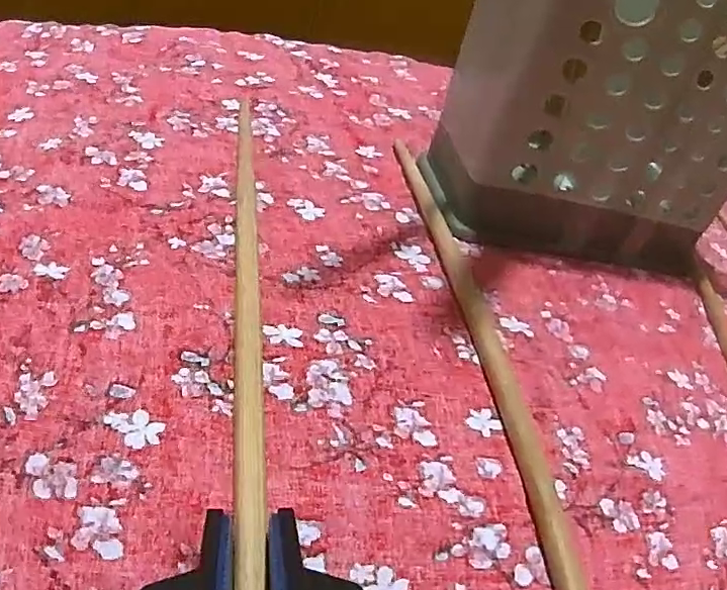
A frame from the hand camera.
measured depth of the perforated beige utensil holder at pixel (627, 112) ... 19.8 centimetres
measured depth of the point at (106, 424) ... 13.2 centimetres
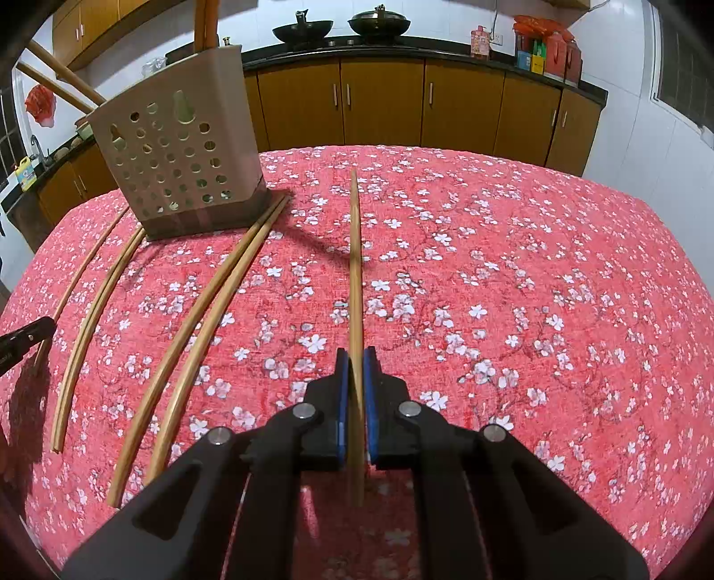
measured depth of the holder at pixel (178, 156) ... 15.0 centimetres
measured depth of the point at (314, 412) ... 7.5 centimetres
